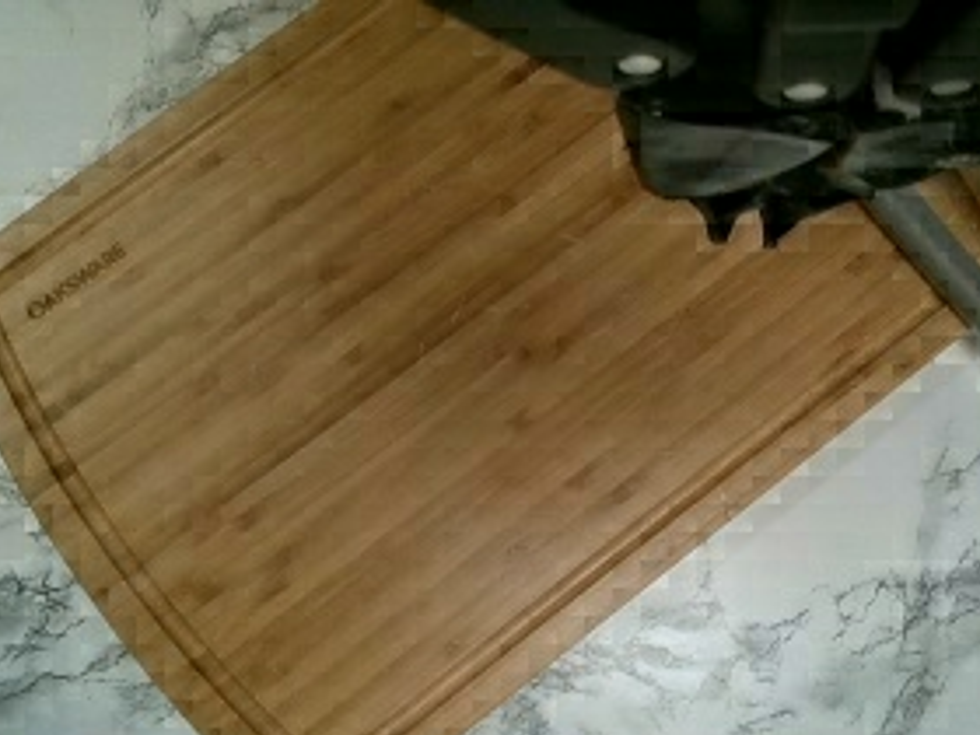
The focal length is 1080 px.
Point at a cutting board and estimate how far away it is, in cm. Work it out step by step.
Position in the image: (414, 404)
Endpoints: (219, 78), (629, 592)
Size in pixels = √((629 - 219)² + (592 - 78)²) = 657 px
Actual size ≈ 29.7 cm
Distance = focal length · actual size / size in pixels = 1080 · 29.7 / 657 = 48.8 cm
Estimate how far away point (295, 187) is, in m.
0.482
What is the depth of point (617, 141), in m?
0.480
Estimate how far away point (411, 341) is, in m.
0.467
